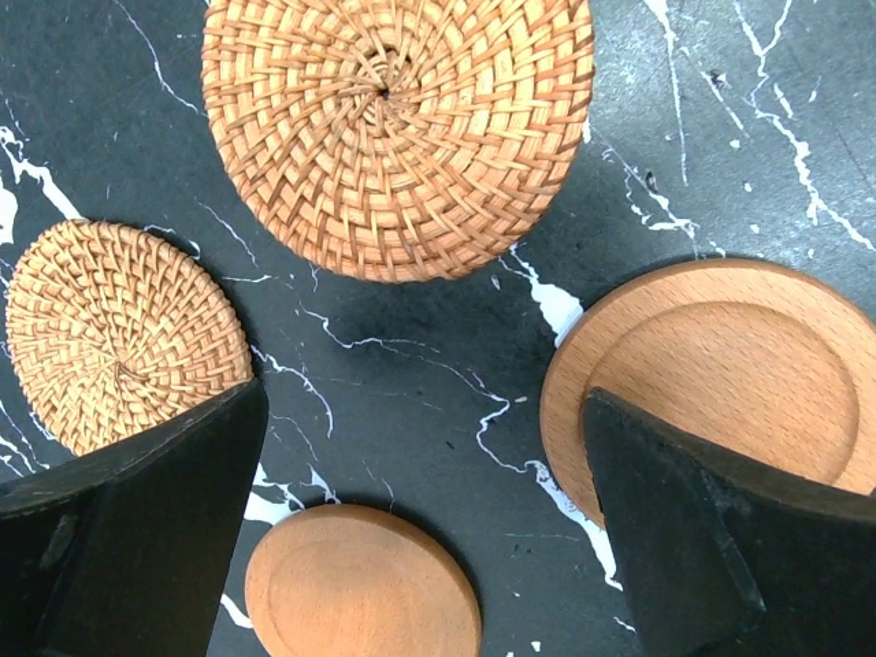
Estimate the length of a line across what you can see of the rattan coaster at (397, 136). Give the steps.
True size ≈ 10.1 cm
Opposite edges: (216, 140), (579, 140)
Size in the image = 579 − 216 = 363 px
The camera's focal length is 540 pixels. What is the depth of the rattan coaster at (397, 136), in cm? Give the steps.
Distance = focal length × true size / size in the image = 540 × 10.1 / 363 = 15.0 cm
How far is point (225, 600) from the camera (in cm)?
21.6
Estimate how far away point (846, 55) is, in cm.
12.1
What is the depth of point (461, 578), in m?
0.183
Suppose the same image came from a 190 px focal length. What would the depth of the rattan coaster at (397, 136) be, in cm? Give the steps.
Distance = focal length × true size / size in the image = 190 × 10.1 / 363 = 5.3 cm
